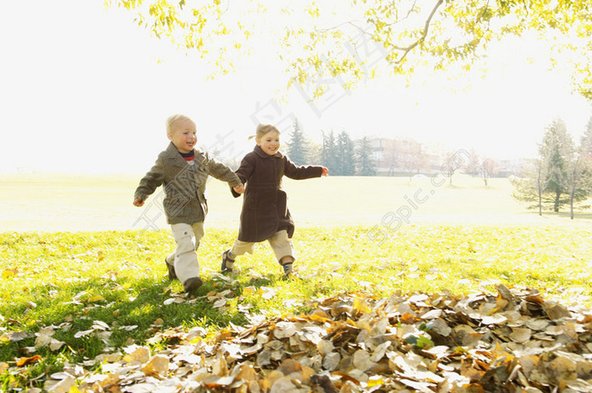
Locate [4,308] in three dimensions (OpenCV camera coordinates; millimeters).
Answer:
(-3298, 1273, 4500)

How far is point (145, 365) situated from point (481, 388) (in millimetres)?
2105

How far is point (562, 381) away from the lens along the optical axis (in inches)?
86.8

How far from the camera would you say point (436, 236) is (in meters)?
11.9

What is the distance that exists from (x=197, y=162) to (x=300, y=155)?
40.2m

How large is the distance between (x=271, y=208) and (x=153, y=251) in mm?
4713

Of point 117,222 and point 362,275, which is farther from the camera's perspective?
point 117,222

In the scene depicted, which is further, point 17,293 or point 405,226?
point 405,226

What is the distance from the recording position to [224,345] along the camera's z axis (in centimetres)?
285

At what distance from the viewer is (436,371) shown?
2475 millimetres

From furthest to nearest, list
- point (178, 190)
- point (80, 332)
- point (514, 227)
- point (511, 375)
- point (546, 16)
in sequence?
point (514, 227) → point (546, 16) → point (178, 190) → point (80, 332) → point (511, 375)

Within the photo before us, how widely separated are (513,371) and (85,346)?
3.29m

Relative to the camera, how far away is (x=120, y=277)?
232 inches

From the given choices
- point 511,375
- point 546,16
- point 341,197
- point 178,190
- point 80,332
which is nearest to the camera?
point 511,375

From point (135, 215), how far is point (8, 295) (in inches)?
591

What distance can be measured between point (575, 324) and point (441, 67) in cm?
863

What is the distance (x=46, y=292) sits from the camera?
5.16 m

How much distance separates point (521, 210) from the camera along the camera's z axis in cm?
4166

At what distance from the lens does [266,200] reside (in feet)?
18.2

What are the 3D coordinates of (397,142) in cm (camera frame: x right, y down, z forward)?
(1493, -793, 5822)

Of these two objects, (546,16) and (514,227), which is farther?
(514,227)

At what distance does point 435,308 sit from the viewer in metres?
3.37

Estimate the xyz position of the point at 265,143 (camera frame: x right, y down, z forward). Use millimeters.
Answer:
(-422, -729, 5438)
